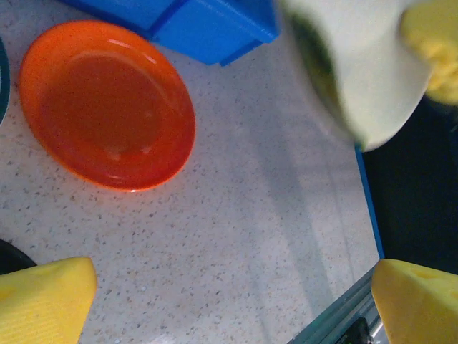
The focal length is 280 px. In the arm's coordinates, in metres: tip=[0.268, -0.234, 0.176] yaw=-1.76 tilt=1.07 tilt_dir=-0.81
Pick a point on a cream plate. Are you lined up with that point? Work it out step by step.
Cream plate: at (358, 72)
Where the gripper would land if lowered straight down: (72, 268)
Offset right in the picture ≈ 0.054 m
Offset up in the picture ≈ 0.094 m
Picture right, in the arm's axes = (cos(yaw), sin(yaw)) = (cos(-1.76), sin(-1.76)) = (-0.188, -0.982)
Picture up, in the arm's axes = (-sin(yaw), cos(yaw)) = (0.982, -0.188)
Move = offset right × picture right + offset up × picture up = 0.054 × (-0.188, -0.982) + 0.094 × (0.982, -0.188) = (0.082, -0.071) m
Goal = tip + move = (0.268, -0.234) + (0.082, -0.071) = (0.350, -0.305) m
Length of the move = √(0.082² + (-0.071)²) = 0.108 m
Lined up (within 0.02 m)? 0.108 ≥ 0.02, so no
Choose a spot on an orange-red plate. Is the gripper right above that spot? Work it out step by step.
Orange-red plate: at (108, 136)
Where the gripper would land if lowered straight down: (72, 268)
Offset right in the picture ≈ 0.009 m
Offset up in the picture ≈ 0.108 m
Picture right, in the arm's axes = (cos(yaw), sin(yaw)) = (cos(-1.76), sin(-1.76)) = (-0.188, -0.982)
Picture up, in the arm's axes = (-sin(yaw), cos(yaw)) = (0.982, -0.188)
Move = offset right × picture right + offset up × picture up = 0.009 × (-0.188, -0.982) + 0.108 × (0.982, -0.188) = (0.104, -0.029) m
Goal = tip + move = (0.268, -0.234) + (0.104, -0.029) = (0.372, -0.263) m
Length of the move = √(0.104² + (-0.029)²) = 0.108 m
Lined up (within 0.02 m)? 0.108 ≥ 0.02, so no
